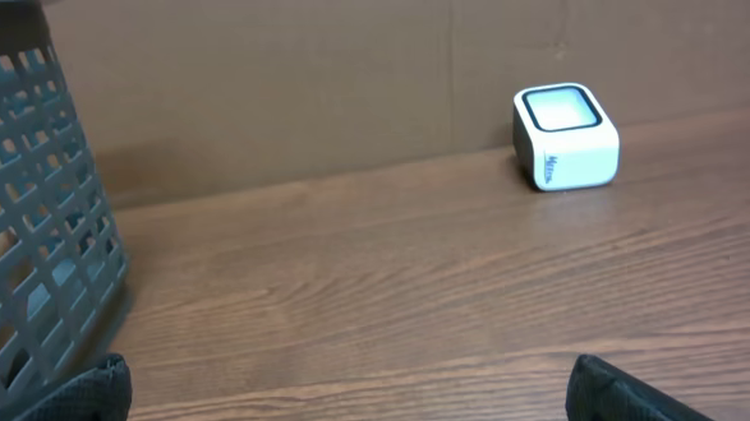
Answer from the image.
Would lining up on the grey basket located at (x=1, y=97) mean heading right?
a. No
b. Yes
a
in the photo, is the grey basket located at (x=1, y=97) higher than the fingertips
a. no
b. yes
b
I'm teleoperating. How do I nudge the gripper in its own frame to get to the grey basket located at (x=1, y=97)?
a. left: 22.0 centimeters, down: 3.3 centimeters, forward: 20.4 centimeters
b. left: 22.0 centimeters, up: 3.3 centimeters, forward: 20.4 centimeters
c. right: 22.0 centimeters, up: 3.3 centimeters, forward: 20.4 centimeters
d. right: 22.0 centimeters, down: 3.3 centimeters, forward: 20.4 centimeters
b
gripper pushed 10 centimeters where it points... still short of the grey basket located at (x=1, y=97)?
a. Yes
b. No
a
